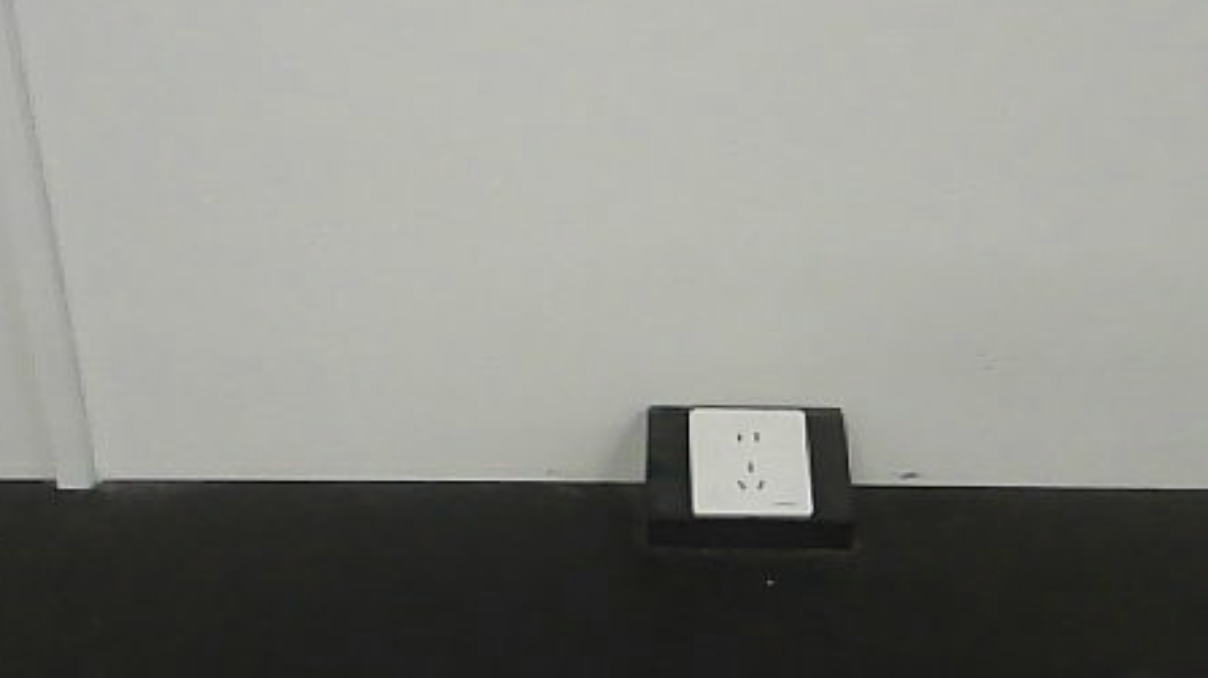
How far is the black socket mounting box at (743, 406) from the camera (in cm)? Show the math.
Real size ≈ 14.3 cm
Edge pixels: (647, 409), (839, 403)
Apparent size = √((839 − 647)² + (409 − 403)²) = 192 px
Focal length ≈ 1330 px
Depth = focal length × real size / apparent size = 1330 × 14.3 / 192 = 99.1 cm
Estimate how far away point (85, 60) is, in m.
0.90
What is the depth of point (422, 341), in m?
0.98
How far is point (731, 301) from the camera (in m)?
0.97
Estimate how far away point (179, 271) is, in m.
0.96
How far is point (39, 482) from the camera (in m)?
1.04
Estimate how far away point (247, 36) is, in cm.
89.1
